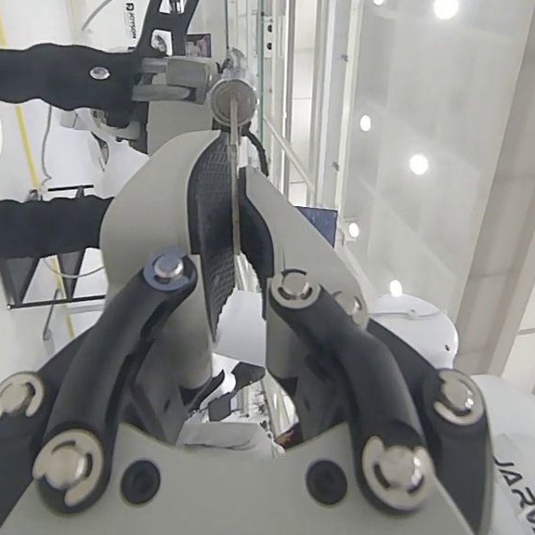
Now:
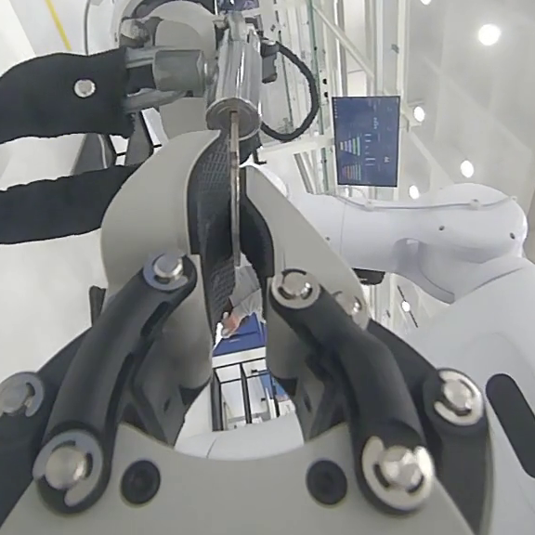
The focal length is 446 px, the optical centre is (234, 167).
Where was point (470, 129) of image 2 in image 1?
[399, 250]
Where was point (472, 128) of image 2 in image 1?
[401, 249]
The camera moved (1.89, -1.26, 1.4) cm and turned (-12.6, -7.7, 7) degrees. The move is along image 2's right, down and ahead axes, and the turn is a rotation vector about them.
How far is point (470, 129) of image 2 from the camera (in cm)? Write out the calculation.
In image 1: (399, 250)
Lens distortion: small
Without the rotation = (399, 250) rotated by (12.6, 7.7, -7) degrees = (472, 128)
Disparity in x = 472 - 470 = 2 px, too small to triangulate
Depth by eye ≈ 515.2 cm
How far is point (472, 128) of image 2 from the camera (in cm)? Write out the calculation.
In image 1: (401, 249)
Lens distortion: small
Without the rotation = (401, 249) rotated by (12.6, 7.7, -7) degrees = (474, 126)
Disparity in x = 474 - 472 = 2 px, too small to triangulate
Depth by eye ≈ 513.2 cm
